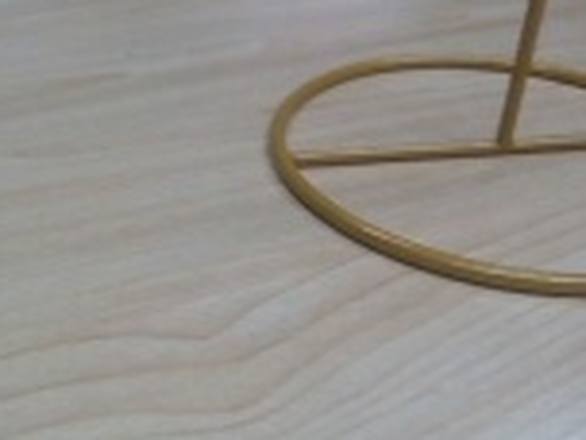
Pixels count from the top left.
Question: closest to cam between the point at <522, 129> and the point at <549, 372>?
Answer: The point at <549, 372>

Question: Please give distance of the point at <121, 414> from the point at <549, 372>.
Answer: 101 mm

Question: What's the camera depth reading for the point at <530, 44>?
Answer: 270 mm

